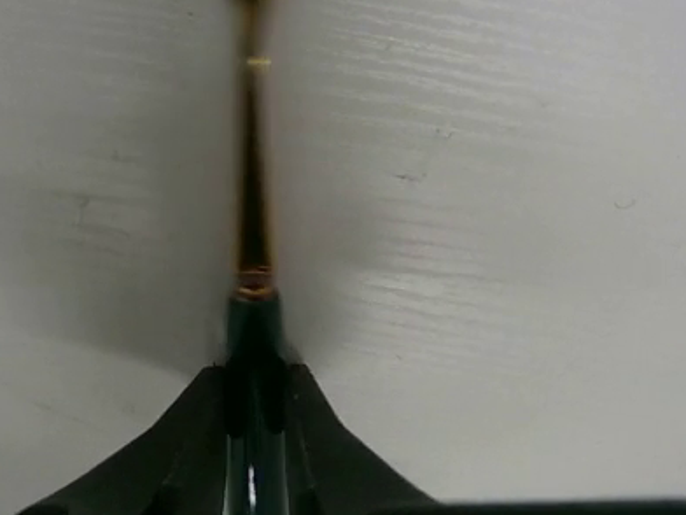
Tell me the distance from the viewpoint to the gold utensil at (x=251, y=202). (Unit: metres)
0.128 meters

For this image, determine the depth of point (x=541, y=284). (Unit: metres)
0.145 meters

camera to point (x=482, y=204) distance pls
(Unit: metres)
0.134 meters

How much is the distance from point (x=541, y=284) to the gold utensil at (x=251, y=202)? (Unit: metres)
0.062 meters

How far does the camera sit from point (x=56, y=344)? (Unit: metres)
0.140 meters

How far off is point (x=168, y=317) from whoever took this picture? (Unit: metres)
0.140 meters

In this picture, how far from the camera is point (x=417, y=293)? (Unit: metres)
0.143 meters

